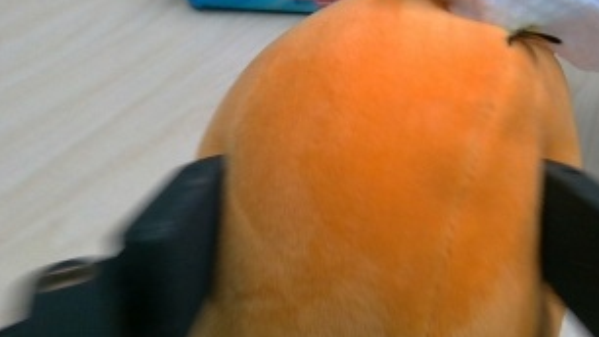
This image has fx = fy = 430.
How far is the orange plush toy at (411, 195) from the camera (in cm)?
8.3
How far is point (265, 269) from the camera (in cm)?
7.6
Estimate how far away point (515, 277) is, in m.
0.078
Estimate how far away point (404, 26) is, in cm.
8.5
